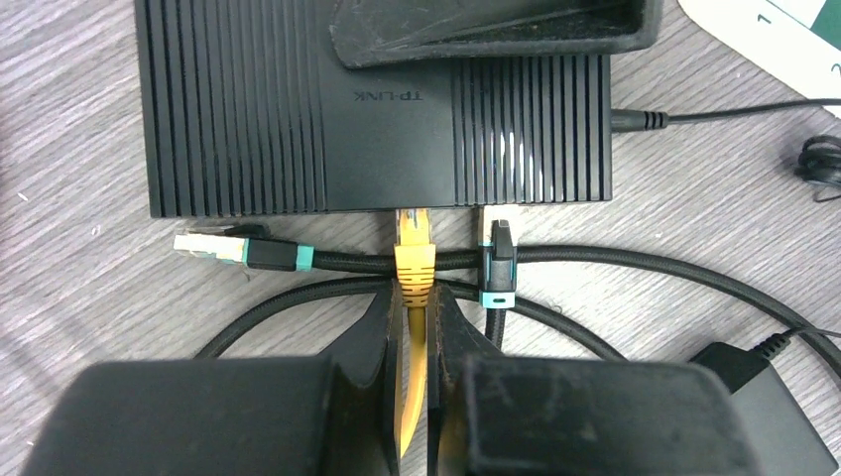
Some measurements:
[INFO] end effector tip to the black power adapter @ (772, 402) distance: 0.130 meters.
